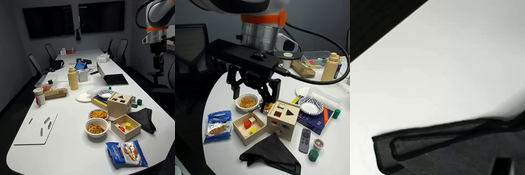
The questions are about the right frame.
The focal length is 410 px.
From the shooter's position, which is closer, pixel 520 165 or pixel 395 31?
pixel 520 165

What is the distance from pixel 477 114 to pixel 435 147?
2.59 inches

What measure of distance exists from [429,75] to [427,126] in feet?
0.207

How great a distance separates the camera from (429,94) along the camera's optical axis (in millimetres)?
527

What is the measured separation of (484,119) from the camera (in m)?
0.515

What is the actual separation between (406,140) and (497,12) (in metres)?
0.192

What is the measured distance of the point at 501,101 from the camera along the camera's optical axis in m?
0.512

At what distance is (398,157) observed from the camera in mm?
518

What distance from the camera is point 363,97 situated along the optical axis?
1.771 feet

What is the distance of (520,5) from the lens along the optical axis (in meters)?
0.503

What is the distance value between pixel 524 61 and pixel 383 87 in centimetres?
17.6

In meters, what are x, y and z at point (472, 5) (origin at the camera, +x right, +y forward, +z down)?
(0.044, 0.513, -0.099)

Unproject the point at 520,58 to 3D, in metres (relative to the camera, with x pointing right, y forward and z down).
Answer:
(0.101, 0.506, -0.037)

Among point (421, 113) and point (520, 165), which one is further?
point (421, 113)

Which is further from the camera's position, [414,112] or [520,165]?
[414,112]

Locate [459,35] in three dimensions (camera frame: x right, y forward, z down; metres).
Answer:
(0.028, 0.517, -0.063)

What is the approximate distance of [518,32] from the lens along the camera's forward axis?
505 millimetres

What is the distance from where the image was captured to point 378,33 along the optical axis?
133.3 cm

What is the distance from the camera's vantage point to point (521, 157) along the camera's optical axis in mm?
493

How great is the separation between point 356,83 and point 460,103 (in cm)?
12.7

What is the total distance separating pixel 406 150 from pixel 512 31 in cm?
19.6
